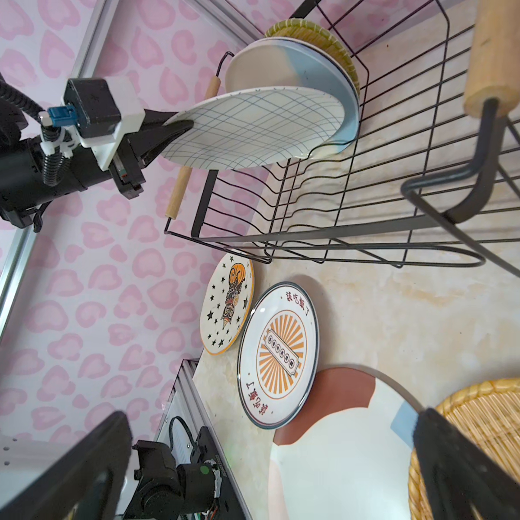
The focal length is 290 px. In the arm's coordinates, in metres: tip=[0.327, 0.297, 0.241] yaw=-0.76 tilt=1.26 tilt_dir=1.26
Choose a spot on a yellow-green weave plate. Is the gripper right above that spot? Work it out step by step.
Yellow-green weave plate: pixel (310, 34)
Where the gripper would land: (516, 441)
Offset right in the image ≈ -0.018 m
Offset up in the image ≈ 0.422 m
Image right, in the arm's axes = (cos(yaw), sin(yaw)) = (cos(-0.76), sin(-0.76)) = (0.725, -0.689)
Image up, in the arm's axes = (-sin(yaw), cos(yaw)) = (0.689, 0.725)
Move = offset right × image right + offset up × image up = -0.018 × (0.725, -0.689) + 0.422 × (0.689, 0.725) = (0.278, 0.318) m
Goal = tip + move = (0.327, 0.297) + (0.278, 0.318) = (0.605, 0.615) m
Distance to move = √(0.278² + 0.318²) = 0.422 m
Lined up (within 0.02 m)? 0.422 ≥ 0.02, so no
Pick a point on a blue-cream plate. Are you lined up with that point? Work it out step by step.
Blue-cream plate: pixel (284, 65)
Where the gripper would land: (516, 441)
Offset right in the image ≈ -0.056 m
Offset up in the image ≈ 0.397 m
Image right, in the arm's axes = (cos(yaw), sin(yaw)) = (cos(-0.76), sin(-0.76)) = (0.725, -0.689)
Image up, in the arm's axes = (-sin(yaw), cos(yaw)) = (0.689, 0.725)
Move = offset right × image right + offset up × image up = -0.056 × (0.725, -0.689) + 0.397 × (0.689, 0.725) = (0.233, 0.326) m
Goal = tip + move = (0.327, 0.297) + (0.233, 0.326) = (0.560, 0.623) m
Distance to move = √(0.233² + 0.326²) = 0.401 m
Lined up (within 0.02 m)? 0.401 ≥ 0.02, so no
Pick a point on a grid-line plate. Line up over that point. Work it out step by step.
Grid-line plate: pixel (261, 128)
Where the gripper would land: (516, 441)
Offset right in the image ≈ -0.104 m
Offset up in the image ≈ 0.324 m
Image right, in the arm's axes = (cos(yaw), sin(yaw)) = (cos(-0.76), sin(-0.76)) = (0.725, -0.689)
Image up, in the arm's axes = (-sin(yaw), cos(yaw)) = (0.689, 0.725)
Move = offset right × image right + offset up × image up = -0.104 × (0.725, -0.689) + 0.324 × (0.689, 0.725) = (0.148, 0.307) m
Goal = tip + move = (0.327, 0.297) + (0.148, 0.307) = (0.475, 0.604) m
Distance to move = √(0.148² + 0.307²) = 0.341 m
Already lined up (within 0.02 m)? 0.341 ≥ 0.02, so no
